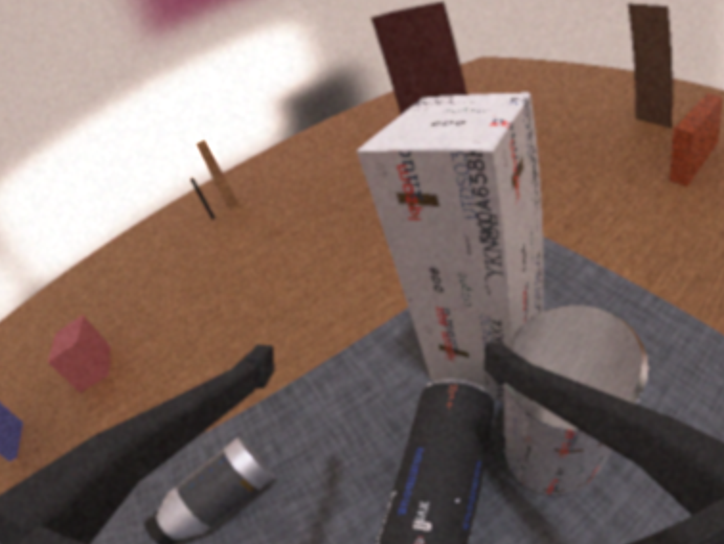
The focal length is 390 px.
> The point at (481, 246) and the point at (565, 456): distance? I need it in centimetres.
11.5
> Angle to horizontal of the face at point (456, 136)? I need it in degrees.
0
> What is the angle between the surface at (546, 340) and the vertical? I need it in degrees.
90
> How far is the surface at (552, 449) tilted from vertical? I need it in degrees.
0
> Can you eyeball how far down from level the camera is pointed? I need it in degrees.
37
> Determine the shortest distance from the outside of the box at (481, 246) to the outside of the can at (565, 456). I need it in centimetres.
1.2
